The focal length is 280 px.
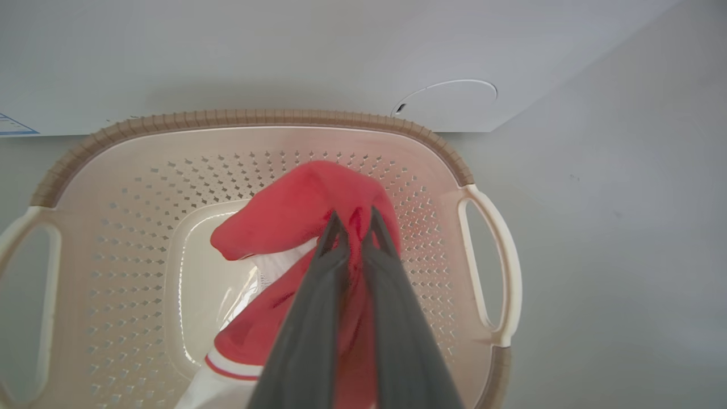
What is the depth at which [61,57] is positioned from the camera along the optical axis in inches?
7.20

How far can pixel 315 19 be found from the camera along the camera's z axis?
178mm

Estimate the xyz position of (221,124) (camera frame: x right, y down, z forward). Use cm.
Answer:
(-10.2, -5.3, 20.2)

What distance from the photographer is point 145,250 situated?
0.255 meters

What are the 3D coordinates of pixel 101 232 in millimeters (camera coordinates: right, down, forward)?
(-196, 26, 204)

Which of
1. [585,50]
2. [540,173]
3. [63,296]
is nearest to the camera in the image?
[63,296]

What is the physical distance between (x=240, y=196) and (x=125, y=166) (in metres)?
0.114

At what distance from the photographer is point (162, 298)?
277 mm

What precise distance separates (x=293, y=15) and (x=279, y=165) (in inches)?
5.02

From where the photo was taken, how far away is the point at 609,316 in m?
0.387

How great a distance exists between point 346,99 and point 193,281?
0.249 m

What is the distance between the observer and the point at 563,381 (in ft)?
1.150

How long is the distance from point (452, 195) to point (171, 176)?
0.241 meters

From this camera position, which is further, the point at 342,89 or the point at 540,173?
the point at 540,173

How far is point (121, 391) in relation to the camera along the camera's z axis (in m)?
0.201

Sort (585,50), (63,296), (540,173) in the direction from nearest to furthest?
(63,296) → (585,50) → (540,173)

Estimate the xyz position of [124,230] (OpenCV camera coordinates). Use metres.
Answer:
(-0.196, 0.028, 0.226)

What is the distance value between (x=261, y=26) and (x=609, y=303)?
0.545m

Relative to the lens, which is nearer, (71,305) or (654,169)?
(71,305)

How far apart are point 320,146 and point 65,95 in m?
0.220

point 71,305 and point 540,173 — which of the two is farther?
point 540,173

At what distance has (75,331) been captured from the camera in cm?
17.8

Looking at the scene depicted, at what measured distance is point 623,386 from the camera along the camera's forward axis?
0.364m
